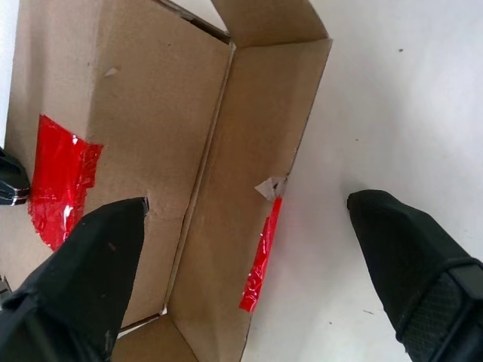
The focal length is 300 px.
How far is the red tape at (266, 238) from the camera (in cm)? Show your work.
Physical span ≈ 4.6 cm
Edge pixels: (246, 310), (278, 198)
Span in pixels = √((278 − 246)² + (310 − 198)²) = 116 px
Depth = focal length × physical span / span in pixels = 300 × 4.6 / 116 = 11.9 cm
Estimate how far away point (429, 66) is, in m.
0.089
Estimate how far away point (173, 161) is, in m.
0.122
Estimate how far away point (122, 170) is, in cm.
10.4
